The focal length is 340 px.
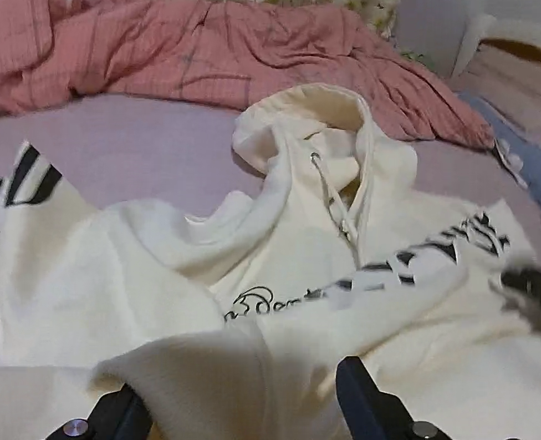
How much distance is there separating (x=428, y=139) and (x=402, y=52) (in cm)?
88.0

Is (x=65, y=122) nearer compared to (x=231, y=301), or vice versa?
(x=231, y=301)

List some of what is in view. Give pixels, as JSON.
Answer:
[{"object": "cream hoodie", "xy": [149, 280]}]

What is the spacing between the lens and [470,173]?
0.583 m

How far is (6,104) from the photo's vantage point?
1.488 ft

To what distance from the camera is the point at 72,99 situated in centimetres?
53.3

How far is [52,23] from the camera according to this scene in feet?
1.494

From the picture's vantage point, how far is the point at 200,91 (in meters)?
0.549

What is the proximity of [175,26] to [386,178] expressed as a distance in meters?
0.510

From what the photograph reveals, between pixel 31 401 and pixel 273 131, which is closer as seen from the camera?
pixel 31 401

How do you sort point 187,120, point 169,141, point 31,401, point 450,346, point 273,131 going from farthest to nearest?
point 187,120 → point 169,141 → point 273,131 → point 450,346 → point 31,401

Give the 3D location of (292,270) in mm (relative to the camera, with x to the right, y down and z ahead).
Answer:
(17, 39, 267)

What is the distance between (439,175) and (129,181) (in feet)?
1.559

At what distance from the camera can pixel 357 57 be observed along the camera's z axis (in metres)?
0.732

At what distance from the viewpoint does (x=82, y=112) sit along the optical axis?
1.602 feet

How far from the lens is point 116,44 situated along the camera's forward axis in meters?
0.534

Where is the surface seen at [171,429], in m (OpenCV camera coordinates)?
(-0.031, 0.066, 0.090)

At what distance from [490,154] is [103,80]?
0.878 m
